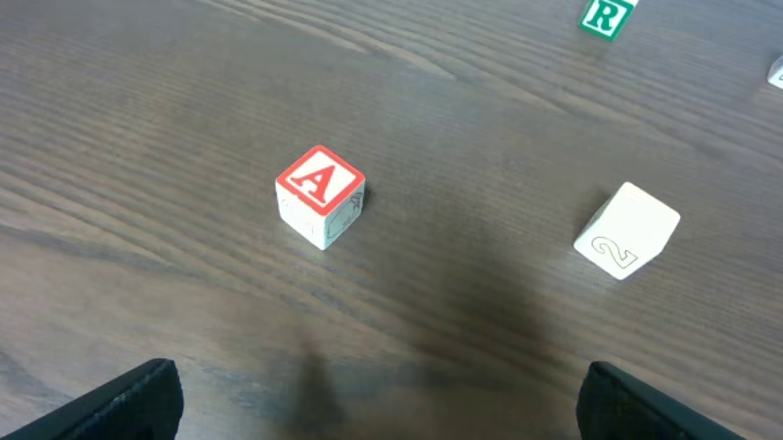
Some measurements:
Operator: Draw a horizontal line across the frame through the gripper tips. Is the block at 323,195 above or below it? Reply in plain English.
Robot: In the frame, the block at 323,195 is above the gripper tips.
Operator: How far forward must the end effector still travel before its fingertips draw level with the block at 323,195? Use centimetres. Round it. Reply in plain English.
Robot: The approach depth from the fingertips to the block at 323,195 is about 11 cm.
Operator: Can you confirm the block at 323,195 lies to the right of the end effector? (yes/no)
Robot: No
